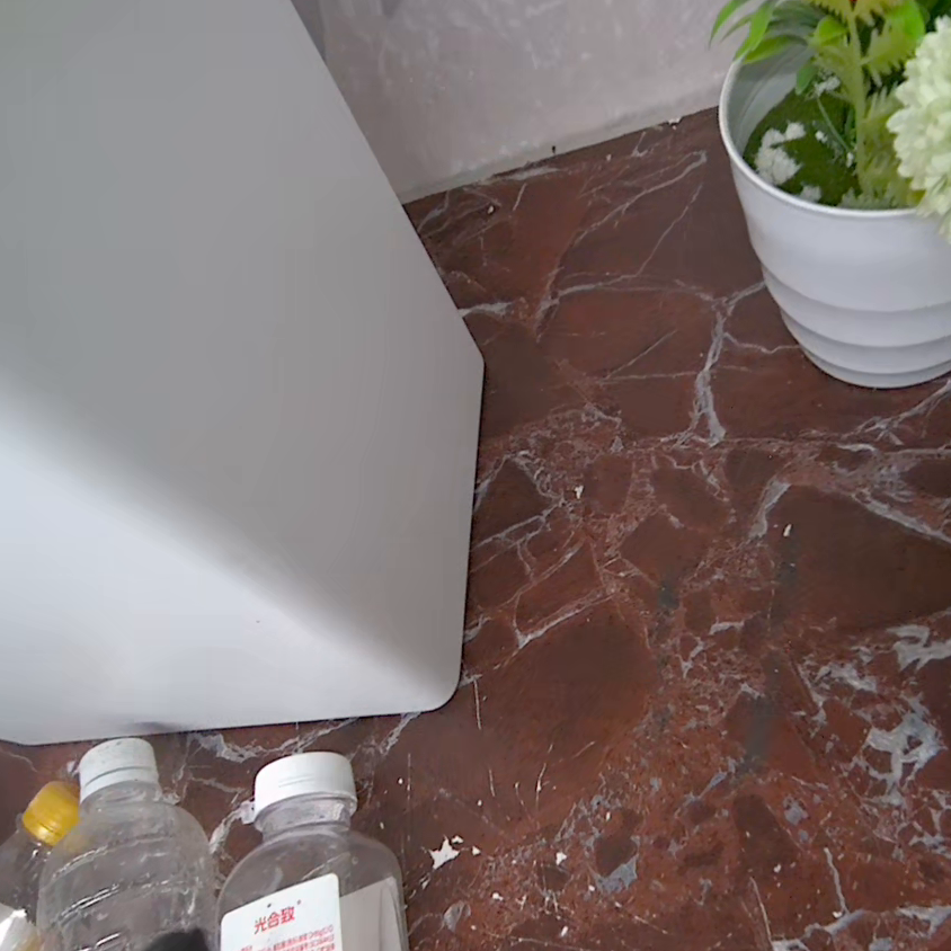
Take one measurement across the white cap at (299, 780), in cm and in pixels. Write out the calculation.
Real size ≈ 3.9 cm
Edge pixels: (253, 788), (351, 773)
Apparent size = sqrt((351 - 253)^2 + (788 - 773)^2) = 99 px
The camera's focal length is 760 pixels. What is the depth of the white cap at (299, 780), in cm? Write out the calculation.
Depth = focal length * real size / apparent size = 760 * 3.9 / 99 = 29.9 cm
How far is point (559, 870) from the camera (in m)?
0.30
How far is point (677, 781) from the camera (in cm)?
30.3
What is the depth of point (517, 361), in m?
0.42
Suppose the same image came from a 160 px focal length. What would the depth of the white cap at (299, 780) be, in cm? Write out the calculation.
Depth = focal length * real size / apparent size = 160 * 3.9 / 99 = 6.3 cm
